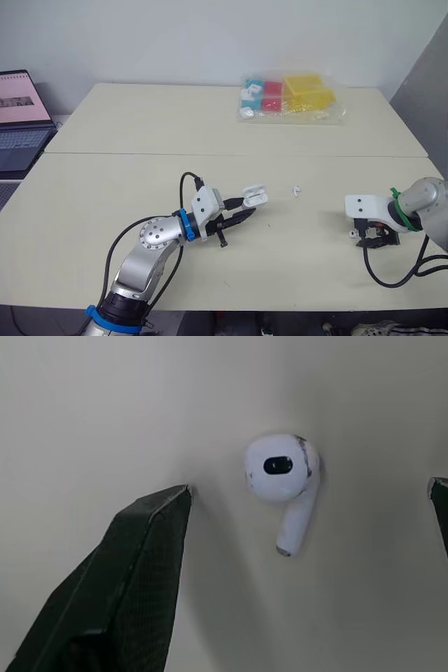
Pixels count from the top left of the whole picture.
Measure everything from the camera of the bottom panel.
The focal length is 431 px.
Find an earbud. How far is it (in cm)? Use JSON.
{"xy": [280, 465], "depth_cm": 10.3}
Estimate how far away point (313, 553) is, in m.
0.116
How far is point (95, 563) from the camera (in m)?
0.067
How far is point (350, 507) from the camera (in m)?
0.111
